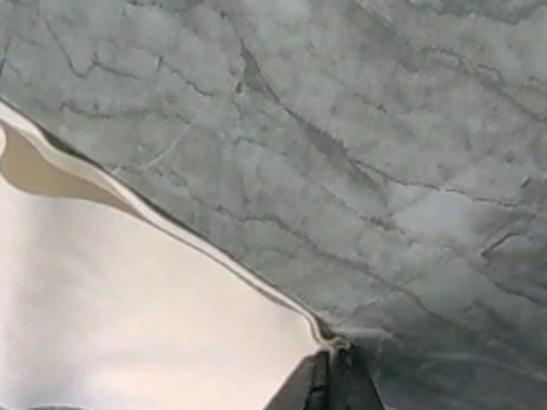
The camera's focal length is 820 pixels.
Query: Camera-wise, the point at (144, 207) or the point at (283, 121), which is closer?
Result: The point at (283, 121)
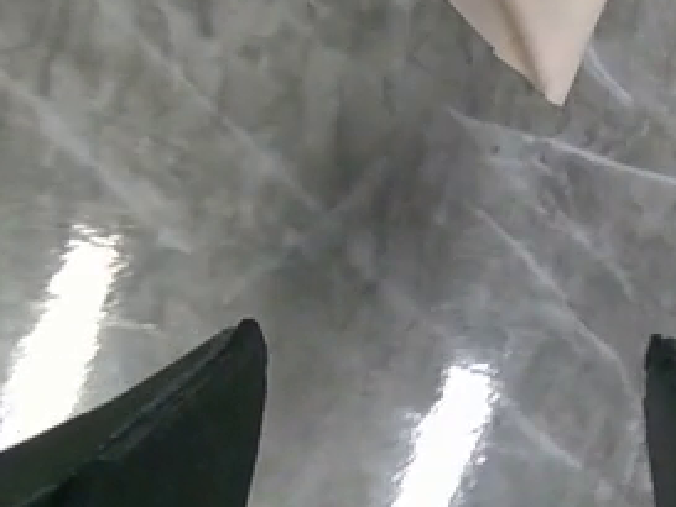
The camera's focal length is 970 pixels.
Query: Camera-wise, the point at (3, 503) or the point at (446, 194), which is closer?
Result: The point at (3, 503)
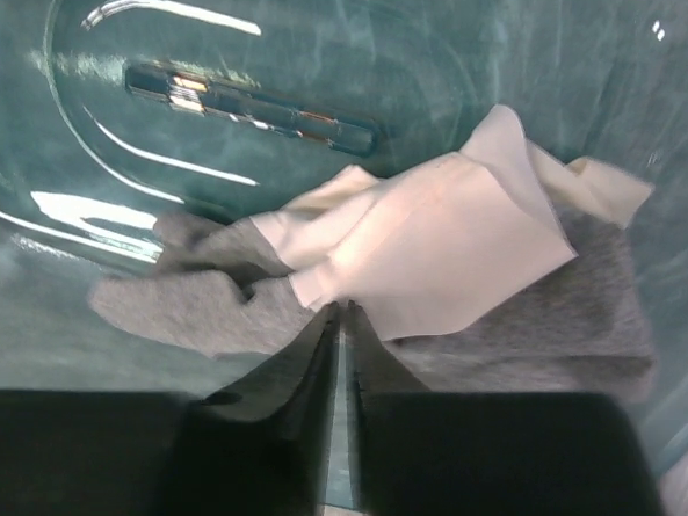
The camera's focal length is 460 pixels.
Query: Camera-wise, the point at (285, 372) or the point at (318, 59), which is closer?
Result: The point at (285, 372)
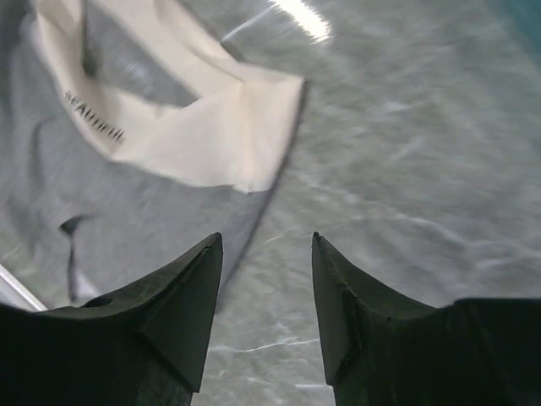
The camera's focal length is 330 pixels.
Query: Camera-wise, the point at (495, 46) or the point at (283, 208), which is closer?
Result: The point at (495, 46)
